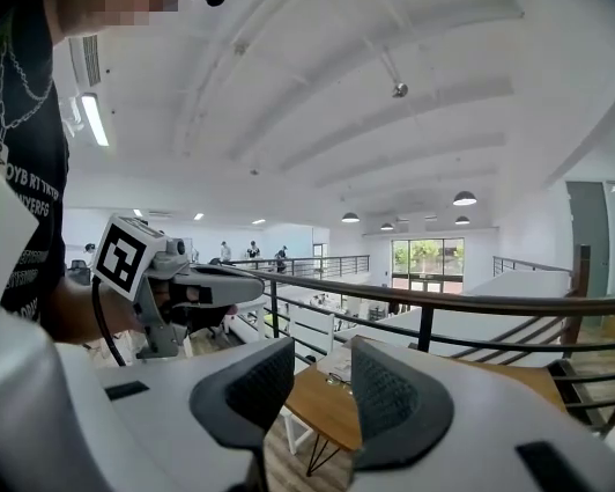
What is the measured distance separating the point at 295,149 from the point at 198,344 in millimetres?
4727

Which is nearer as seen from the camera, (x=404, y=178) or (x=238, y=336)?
(x=238, y=336)

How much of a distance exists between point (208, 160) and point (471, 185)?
8.149 m

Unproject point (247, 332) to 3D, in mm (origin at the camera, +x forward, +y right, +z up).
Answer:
(2333, -888, -1261)

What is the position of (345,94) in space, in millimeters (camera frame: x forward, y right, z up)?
(2472, 608, 2666)

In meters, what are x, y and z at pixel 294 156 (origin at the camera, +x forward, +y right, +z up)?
(4.672, -0.399, 2.527)

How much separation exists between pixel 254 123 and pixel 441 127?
396.9 cm

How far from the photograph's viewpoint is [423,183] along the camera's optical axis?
500.7 centimetres

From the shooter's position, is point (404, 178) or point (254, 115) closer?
point (254, 115)

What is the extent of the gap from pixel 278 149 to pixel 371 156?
2.562 m

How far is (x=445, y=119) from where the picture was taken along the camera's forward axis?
98.38 inches

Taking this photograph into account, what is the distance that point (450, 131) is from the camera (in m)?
2.760

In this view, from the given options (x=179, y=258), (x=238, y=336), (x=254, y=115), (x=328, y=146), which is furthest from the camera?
(x=328, y=146)

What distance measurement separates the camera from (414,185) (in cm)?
520.4

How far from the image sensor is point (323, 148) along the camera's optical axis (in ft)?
13.507

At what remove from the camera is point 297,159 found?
4749 mm

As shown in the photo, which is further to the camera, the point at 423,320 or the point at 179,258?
the point at 423,320

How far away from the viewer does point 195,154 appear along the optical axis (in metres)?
3.753

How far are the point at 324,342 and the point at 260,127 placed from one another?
4000 mm

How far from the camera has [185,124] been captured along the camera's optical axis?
2646 millimetres

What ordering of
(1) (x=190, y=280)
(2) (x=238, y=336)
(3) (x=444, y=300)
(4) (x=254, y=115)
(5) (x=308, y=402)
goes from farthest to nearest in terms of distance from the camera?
(4) (x=254, y=115) → (2) (x=238, y=336) → (3) (x=444, y=300) → (5) (x=308, y=402) → (1) (x=190, y=280)

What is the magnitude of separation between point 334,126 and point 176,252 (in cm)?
420.3

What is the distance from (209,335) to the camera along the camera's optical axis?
2.474 metres
